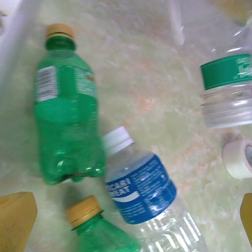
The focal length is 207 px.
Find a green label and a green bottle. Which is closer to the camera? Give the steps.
Green label: pixel (224, 72), depth ≈ 14.1 cm
Green bottle: pixel (64, 120), depth ≈ 17.1 cm
Depths: 14.1 < 17.1
Answer: green label
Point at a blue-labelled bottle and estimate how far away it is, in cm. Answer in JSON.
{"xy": [141, 194], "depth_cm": 18.5}
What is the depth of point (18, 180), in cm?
18.5
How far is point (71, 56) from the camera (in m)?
0.20
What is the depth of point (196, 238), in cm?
20.1
